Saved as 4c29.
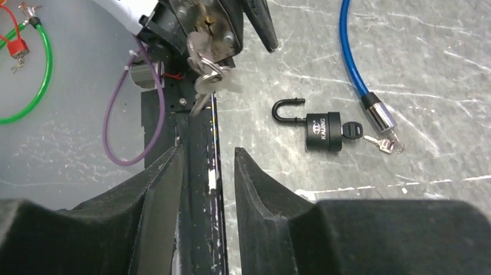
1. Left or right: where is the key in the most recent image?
right
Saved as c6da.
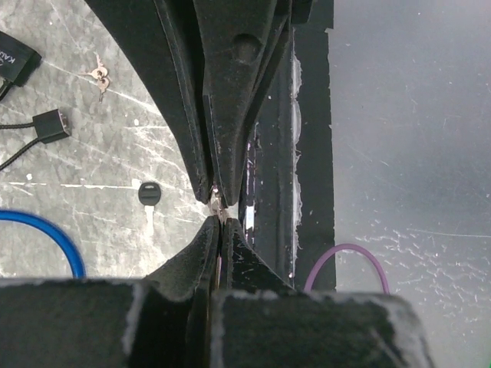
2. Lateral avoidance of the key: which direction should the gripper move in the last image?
right
